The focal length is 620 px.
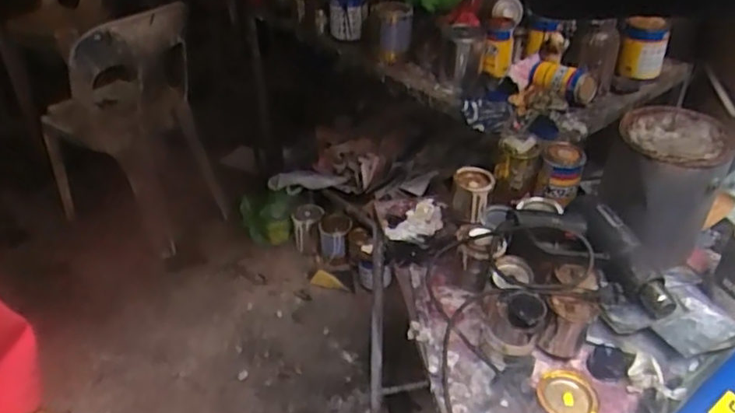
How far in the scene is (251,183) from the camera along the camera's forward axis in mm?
2422

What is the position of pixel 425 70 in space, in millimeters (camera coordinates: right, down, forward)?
(155, -364, 1650)

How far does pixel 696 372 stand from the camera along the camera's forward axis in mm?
817

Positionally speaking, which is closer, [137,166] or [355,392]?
[355,392]

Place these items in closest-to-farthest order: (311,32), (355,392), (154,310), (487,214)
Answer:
(487,214) → (355,392) → (311,32) → (154,310)

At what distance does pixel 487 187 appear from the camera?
107.7 centimetres

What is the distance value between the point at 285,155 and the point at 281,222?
0.875 ft

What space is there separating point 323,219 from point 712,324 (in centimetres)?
145.7

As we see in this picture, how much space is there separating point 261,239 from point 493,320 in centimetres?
147.0

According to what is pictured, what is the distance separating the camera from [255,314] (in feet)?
6.32

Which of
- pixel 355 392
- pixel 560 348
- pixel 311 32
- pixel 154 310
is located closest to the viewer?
pixel 560 348

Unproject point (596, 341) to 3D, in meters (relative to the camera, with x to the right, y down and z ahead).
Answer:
(0.325, 0.192, 0.870)

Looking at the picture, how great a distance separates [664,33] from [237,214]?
62.62 inches

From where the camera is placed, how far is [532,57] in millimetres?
1480

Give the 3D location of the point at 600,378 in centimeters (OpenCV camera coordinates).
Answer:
(31.4, 23.2, 82.3)

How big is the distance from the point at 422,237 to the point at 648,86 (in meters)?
0.77

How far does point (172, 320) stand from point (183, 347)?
147 mm

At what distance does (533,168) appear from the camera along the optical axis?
3.414 ft

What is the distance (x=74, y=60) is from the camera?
1.86 metres

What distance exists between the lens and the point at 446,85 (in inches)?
62.82

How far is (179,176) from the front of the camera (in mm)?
2367

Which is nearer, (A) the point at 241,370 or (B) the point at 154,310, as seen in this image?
(A) the point at 241,370

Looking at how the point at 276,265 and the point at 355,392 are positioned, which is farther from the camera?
the point at 276,265
